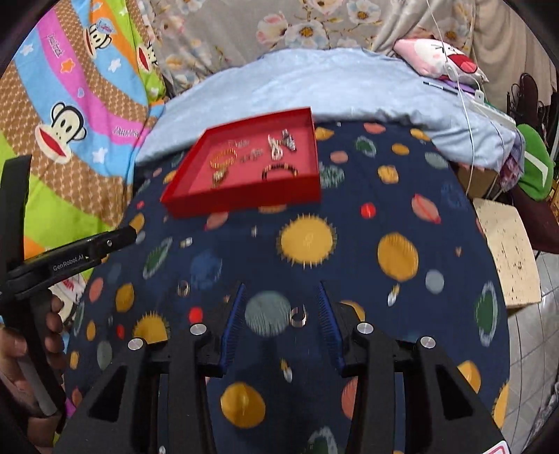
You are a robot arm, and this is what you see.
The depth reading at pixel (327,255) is 23.5cm.
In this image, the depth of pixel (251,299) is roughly 22.5cm.
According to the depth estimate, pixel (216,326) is 8.1cm from the camera.
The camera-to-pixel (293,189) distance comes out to 26.9cm.
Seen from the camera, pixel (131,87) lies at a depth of 56.1cm.
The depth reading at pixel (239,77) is 80.0cm.
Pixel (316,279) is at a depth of 22.3cm.
